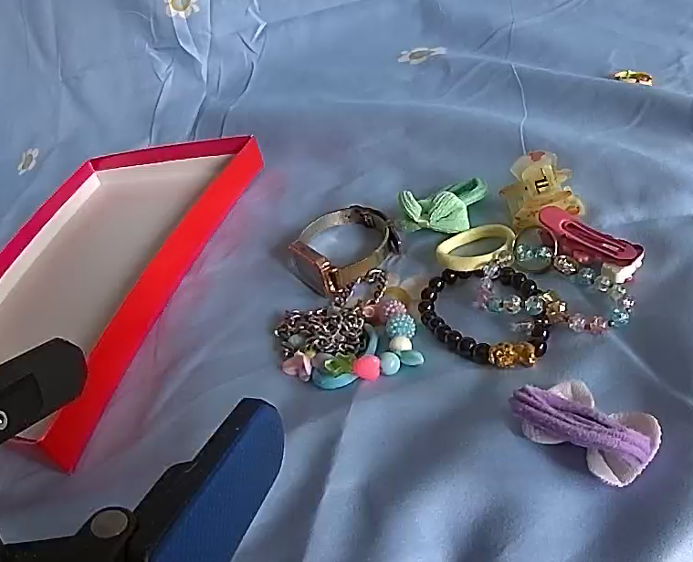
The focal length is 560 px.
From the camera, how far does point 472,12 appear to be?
0.490m

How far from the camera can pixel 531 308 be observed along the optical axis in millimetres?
222

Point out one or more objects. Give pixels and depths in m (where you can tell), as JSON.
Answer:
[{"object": "purple hair clip", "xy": [586, 431], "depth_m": 0.159}, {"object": "box", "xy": [134, 292], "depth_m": 0.316}, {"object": "small gold ring", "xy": [632, 78]}]

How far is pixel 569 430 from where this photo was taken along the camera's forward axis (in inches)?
6.44

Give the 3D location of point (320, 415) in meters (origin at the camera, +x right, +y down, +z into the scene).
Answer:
(-0.012, 0.053, 0.222)

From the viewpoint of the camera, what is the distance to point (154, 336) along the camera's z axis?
1.058 feet

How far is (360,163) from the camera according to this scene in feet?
1.262

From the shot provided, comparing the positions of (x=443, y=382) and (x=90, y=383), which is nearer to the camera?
(x=443, y=382)

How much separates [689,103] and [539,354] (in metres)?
0.196

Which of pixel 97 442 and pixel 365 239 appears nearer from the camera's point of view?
pixel 97 442

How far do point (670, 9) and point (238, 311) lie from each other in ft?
1.441

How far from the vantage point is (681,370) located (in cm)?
17.0

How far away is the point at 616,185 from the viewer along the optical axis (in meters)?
0.267

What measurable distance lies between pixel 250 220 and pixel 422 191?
0.125 meters

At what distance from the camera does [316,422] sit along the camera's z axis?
0.716 feet

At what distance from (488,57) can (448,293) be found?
0.862 ft

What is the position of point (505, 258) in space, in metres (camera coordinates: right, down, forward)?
(0.074, -0.010, 0.254)

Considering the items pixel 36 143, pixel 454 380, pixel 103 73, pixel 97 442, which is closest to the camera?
pixel 454 380
